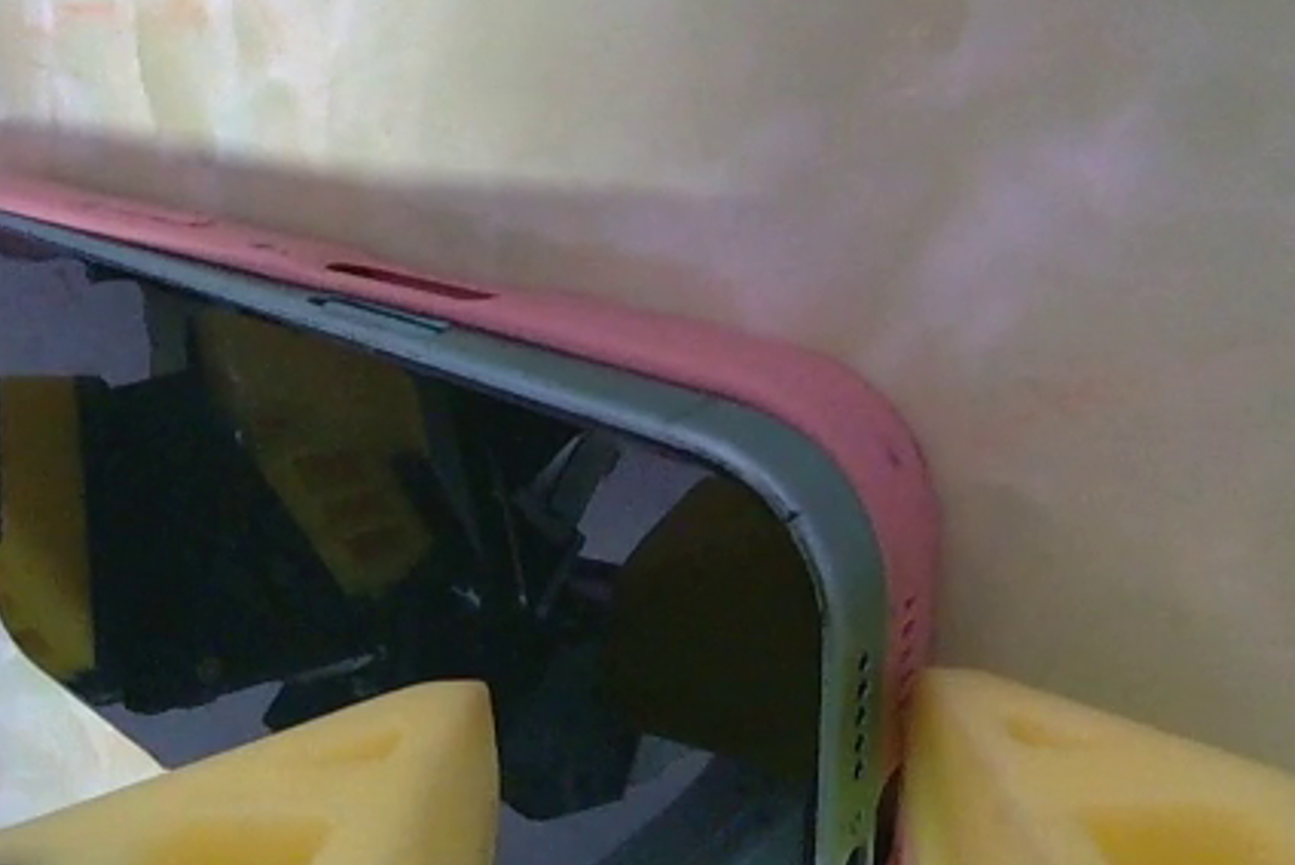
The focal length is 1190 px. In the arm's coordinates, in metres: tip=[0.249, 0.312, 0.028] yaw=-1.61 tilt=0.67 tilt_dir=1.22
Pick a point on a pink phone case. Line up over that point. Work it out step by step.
Pink phone case: pixel (798, 386)
Where the gripper would land: (702, 733)
Offset right in the image ≈ 0.003 m
Offset up in the image ≈ 0.027 m
Image right, in the arm's axes = (cos(yaw), sin(yaw)) = (cos(-1.61), sin(-1.61)) = (-0.039, -0.999)
Image up, in the arm's axes = (-sin(yaw), cos(yaw)) = (0.999, -0.039)
Move = offset right × image right + offset up × image up = 0.003 × (-0.039, -0.999) + 0.027 × (0.999, -0.039) = (0.027, -0.004) m
Goal = tip + move = (0.249, 0.312) + (0.027, -0.004) = (0.276, 0.308) m
Length of the move = √(0.027² + (-0.004)²) = 0.027 m
Lined up to begin with (within 0.02 m)? 0.027 ≥ 0.02, so no
